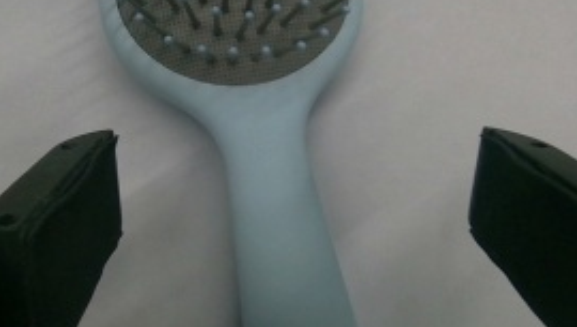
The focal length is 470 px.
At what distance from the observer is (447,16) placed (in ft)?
0.48

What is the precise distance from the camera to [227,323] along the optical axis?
11.7 centimetres

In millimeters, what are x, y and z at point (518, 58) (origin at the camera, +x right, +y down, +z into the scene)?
(70, -32, 147)

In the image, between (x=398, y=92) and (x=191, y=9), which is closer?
(x=191, y=9)

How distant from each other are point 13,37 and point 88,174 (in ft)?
0.25

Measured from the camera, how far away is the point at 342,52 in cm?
12.1

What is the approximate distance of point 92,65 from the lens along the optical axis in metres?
0.13

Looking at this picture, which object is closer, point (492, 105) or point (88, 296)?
point (88, 296)

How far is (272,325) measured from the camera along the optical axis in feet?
0.34

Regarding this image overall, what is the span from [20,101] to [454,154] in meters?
0.12

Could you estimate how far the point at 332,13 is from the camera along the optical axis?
0.393ft

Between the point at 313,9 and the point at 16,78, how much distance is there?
8.5cm

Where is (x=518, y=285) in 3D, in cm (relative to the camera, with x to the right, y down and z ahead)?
(4.1, 2.2, 9.0)

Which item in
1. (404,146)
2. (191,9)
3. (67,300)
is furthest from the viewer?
(404,146)

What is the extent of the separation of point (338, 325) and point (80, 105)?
0.09 metres

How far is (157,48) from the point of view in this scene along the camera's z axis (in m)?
0.11

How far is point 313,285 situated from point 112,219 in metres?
0.05

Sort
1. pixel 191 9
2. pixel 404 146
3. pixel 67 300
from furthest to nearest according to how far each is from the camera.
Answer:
pixel 404 146 > pixel 191 9 > pixel 67 300

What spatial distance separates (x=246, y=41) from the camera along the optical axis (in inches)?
4.58

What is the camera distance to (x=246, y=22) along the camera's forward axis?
11.5 cm

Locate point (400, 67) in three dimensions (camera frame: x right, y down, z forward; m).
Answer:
(0.033, -0.029, 0.140)

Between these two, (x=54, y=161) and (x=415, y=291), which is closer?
(x=54, y=161)

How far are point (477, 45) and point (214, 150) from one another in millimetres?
87
